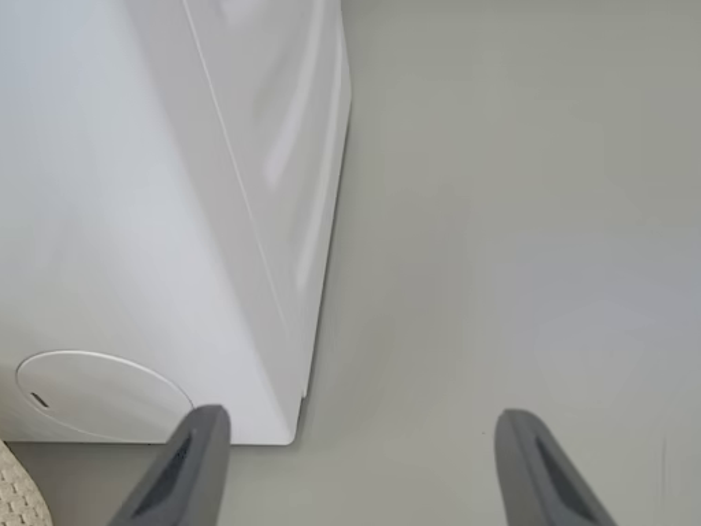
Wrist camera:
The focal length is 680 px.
Q1. Estimate the camera's range to point (274, 260).
[A] 38.9 cm [B] 69.4 cm [C] 123.7 cm [D] 21.8 cm
A1. A

Q2. What depth would a depth sensor at the camera report for point (292, 282)?
[A] 42.8 cm [B] 62.9 cm
A2. A

Q3. distance from camera to point (91, 477)?
[A] 30.4 cm [B] 45.0 cm [C] 20.5 cm [D] 66.6 cm
A3. B

Q4. Can you tell me whether point (18, 186) or point (456, 476) is closer to the camera?
[A] point (456, 476) [B] point (18, 186)
A4. B

